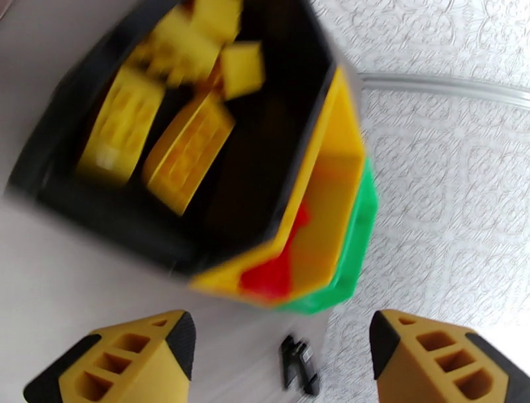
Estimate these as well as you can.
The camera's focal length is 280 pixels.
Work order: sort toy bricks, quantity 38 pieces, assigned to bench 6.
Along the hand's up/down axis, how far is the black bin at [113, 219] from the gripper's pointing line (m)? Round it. About 0.03 m up.
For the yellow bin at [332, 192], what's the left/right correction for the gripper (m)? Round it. 0.06 m to the right, more or less.
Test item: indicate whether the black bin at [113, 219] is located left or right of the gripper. My answer: left.
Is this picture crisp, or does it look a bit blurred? It looks noticeably blurred, especially around the bins and their contents.
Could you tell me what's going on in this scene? A gripper with two yellow and black fingers is near a black bin holding yellow toy bricks. Beside it are a yellow bin with something red inside and a green bin. A small black object lies on the pale surface below, and a patterned silvery surface fills the right side.
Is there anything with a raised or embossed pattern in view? Yes, the pale silvery surface on the right has an ornate pattern.
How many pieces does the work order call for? 38 pieces
